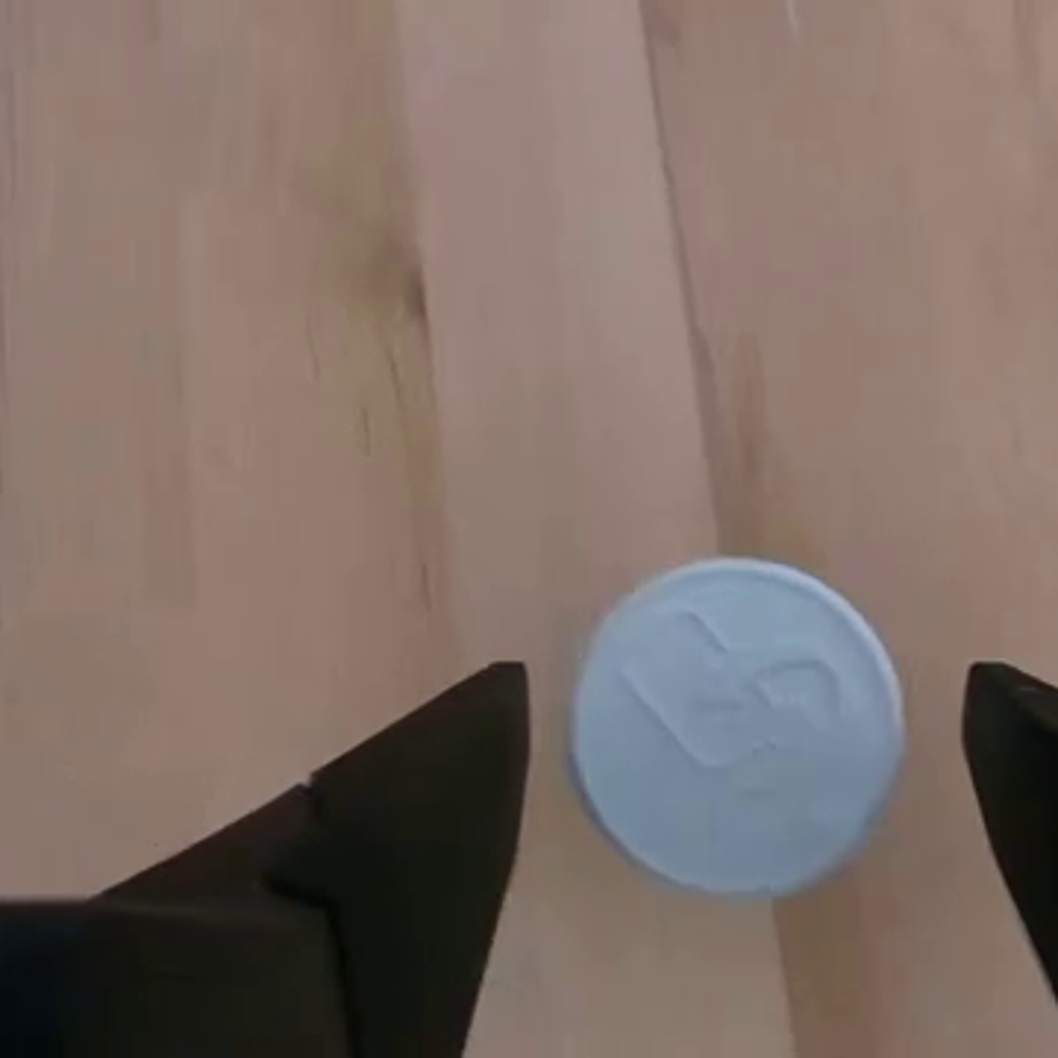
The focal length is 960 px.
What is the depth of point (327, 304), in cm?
17.2
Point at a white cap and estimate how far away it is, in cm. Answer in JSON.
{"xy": [736, 730], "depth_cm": 9.2}
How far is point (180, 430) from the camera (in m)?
0.171
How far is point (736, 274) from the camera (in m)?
0.168
